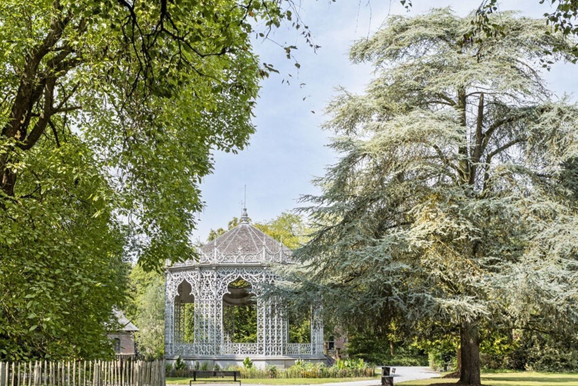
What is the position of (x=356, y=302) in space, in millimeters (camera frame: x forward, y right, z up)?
(20780, 2107, -3422)

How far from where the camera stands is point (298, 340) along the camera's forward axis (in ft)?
127

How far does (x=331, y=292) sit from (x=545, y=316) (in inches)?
246

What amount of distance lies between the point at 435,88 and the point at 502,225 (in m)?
4.80

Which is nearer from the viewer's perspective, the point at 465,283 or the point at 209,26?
the point at 209,26

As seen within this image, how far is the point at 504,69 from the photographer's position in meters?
21.1

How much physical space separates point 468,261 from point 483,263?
0.43 meters

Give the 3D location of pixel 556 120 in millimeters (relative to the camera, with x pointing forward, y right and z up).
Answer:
(20817, 8130, 2182)

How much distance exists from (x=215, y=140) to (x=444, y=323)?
944 cm

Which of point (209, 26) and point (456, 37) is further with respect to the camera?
point (456, 37)

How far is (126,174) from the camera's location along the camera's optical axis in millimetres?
15104

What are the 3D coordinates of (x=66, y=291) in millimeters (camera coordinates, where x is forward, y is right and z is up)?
(13827, -4725, -2080)

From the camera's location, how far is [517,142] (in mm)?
22569

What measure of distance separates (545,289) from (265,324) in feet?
48.9

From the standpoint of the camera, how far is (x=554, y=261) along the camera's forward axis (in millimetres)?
18828

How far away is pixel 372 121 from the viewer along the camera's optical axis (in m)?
23.5

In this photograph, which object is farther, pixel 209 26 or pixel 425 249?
pixel 425 249

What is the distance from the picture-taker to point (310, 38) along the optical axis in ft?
29.8

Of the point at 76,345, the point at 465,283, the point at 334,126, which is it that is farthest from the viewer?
the point at 334,126

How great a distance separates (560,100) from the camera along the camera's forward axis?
21.1 metres

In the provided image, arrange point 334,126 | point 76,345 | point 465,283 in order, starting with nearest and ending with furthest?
point 76,345 < point 465,283 < point 334,126

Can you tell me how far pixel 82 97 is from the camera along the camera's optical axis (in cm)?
1467

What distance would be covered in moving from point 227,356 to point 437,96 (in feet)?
48.7
